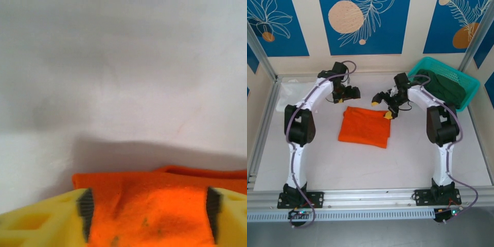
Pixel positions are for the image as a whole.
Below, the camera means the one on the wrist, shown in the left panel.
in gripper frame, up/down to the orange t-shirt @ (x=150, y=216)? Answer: Jog 33mm down.
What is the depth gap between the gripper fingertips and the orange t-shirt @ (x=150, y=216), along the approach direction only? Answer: 17mm.
